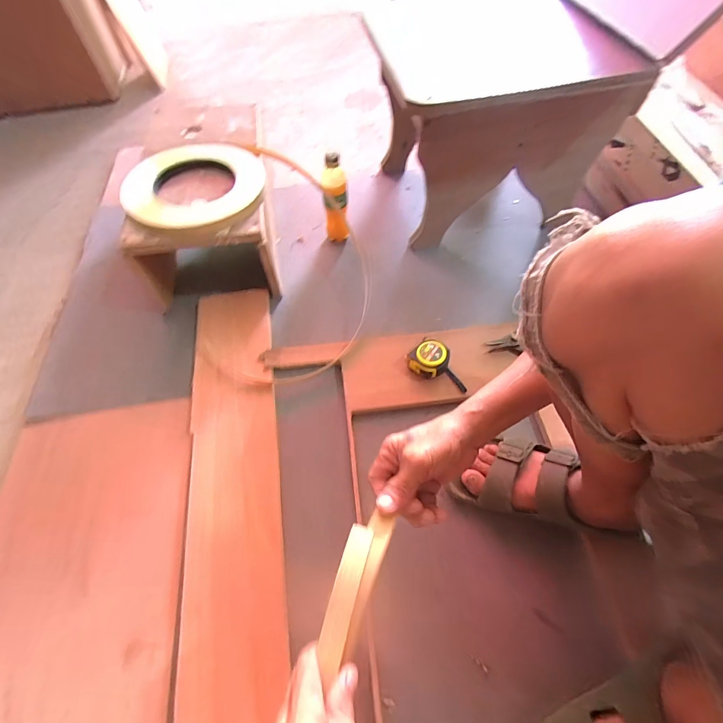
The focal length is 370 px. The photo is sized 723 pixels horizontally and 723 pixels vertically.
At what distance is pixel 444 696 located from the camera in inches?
17.78

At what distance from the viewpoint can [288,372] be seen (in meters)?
0.670

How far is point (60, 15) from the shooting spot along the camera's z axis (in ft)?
3.724

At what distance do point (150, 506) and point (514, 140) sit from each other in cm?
86.2

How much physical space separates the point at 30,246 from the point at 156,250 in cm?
56.8

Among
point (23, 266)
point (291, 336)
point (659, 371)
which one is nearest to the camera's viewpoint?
point (659, 371)

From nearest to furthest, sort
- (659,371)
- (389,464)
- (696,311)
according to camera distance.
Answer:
(696,311) < (659,371) < (389,464)

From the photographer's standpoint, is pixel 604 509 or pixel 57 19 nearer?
pixel 604 509

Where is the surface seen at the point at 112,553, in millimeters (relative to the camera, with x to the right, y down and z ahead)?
(-364, 281, 538)

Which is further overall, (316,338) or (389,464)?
(316,338)

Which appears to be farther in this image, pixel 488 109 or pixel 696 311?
pixel 488 109

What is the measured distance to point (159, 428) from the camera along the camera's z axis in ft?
2.117

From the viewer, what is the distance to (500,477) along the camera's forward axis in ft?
1.722

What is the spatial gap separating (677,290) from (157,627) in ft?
2.161

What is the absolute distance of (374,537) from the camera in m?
0.340

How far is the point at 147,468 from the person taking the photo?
609 mm

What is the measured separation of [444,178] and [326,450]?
54.8 cm

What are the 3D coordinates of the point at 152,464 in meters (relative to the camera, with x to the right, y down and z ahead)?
(-0.348, 0.172, 0.612)

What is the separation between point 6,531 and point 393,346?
686 millimetres

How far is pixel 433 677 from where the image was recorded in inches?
18.17

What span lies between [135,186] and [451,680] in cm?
92.4

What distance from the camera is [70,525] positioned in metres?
0.563

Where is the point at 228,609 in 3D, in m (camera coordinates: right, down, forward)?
(-0.178, 0.332, 0.493)
